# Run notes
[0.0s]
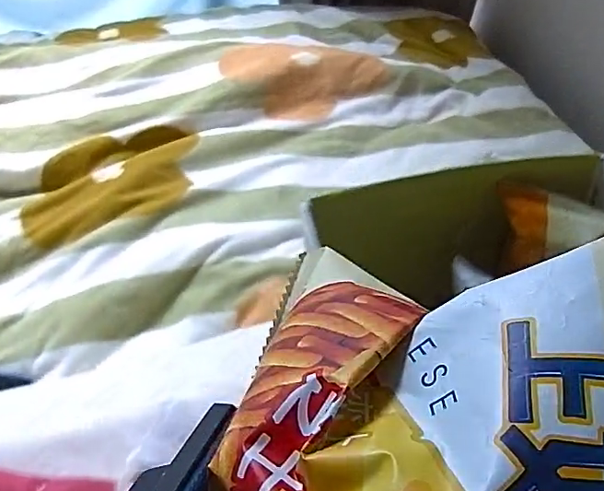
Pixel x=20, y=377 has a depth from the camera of 603 millimeters.
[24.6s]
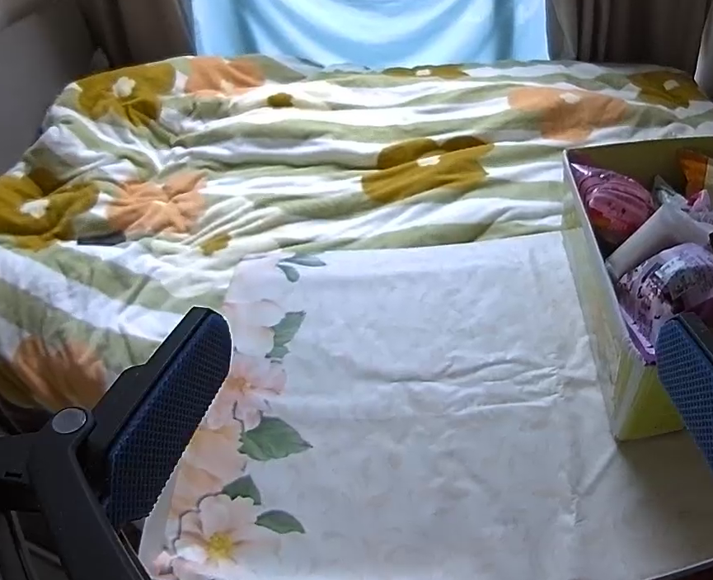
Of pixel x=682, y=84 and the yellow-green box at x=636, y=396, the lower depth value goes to the yellow-green box at x=636, y=396.
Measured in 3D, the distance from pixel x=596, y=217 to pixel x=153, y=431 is 471 millimeters.
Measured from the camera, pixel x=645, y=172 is 523 millimeters away.
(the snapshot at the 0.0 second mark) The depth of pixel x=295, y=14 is 1236 millimeters.
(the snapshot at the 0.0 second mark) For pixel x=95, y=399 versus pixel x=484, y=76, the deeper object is pixel x=484, y=76.
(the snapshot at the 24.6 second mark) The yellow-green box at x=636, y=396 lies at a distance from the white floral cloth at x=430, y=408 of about 192 millimeters.
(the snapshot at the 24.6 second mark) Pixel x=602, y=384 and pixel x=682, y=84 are 1207 millimeters apart.
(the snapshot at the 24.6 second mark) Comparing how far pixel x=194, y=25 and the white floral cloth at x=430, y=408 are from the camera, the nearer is the white floral cloth at x=430, y=408.
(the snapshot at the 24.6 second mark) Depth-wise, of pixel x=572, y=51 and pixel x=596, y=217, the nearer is pixel x=596, y=217.
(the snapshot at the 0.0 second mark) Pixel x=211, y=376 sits 415 millimeters from the camera.
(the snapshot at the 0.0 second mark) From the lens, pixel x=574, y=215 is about 384 millimeters away.
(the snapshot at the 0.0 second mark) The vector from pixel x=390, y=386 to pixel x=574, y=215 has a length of 358 millimeters.
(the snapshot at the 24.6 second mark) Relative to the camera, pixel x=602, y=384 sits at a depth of 446 millimeters.
